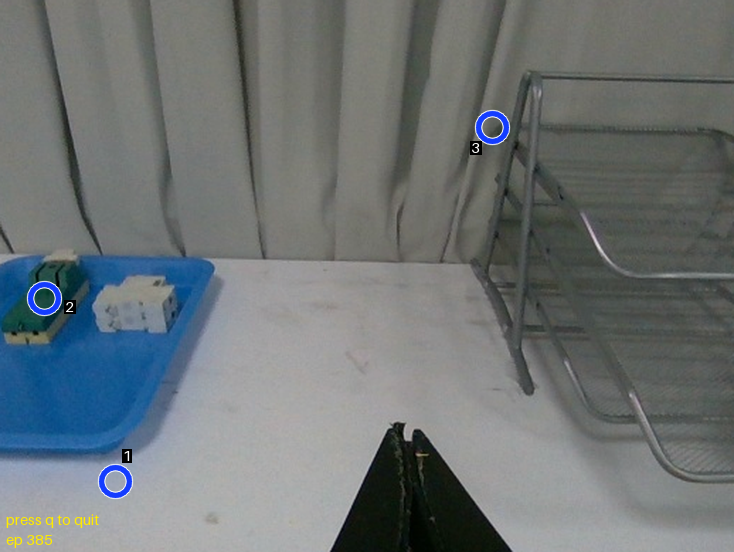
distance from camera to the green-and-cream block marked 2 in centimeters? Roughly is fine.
59 cm
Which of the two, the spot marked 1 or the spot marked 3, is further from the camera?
The spot marked 3
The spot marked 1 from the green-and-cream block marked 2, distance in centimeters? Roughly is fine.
27 cm
